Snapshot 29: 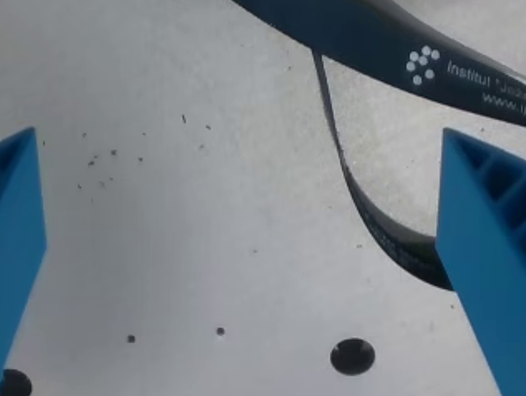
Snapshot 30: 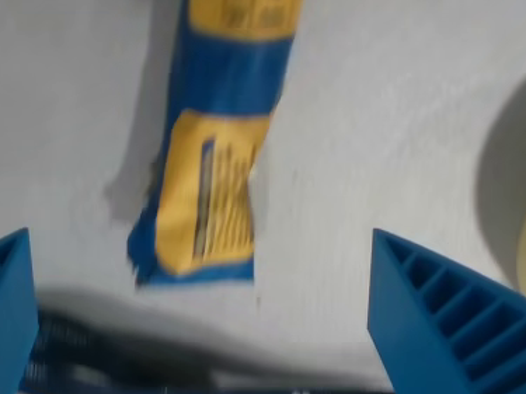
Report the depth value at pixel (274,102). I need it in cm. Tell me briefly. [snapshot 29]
Roughly 35.8 cm from the viewpoint.

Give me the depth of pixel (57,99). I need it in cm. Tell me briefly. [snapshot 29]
About 35.5 cm.

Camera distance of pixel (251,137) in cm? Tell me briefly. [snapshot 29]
Looks like 36.4 cm.

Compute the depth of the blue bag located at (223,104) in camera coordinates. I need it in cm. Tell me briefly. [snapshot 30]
I'd say 22.8 cm.

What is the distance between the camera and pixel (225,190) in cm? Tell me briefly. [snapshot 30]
Looks like 23.9 cm.

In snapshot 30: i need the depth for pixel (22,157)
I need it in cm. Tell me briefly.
Roughly 26.4 cm.

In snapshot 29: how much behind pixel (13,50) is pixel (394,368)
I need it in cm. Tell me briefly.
7.0 cm.

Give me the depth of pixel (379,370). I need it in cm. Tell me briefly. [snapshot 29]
About 41.6 cm.

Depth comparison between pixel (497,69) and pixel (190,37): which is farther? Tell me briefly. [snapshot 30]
Pixel (497,69) is further.

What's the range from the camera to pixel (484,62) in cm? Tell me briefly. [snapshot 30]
I'd estimate 26.8 cm.

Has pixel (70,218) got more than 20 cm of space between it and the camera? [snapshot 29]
Yes

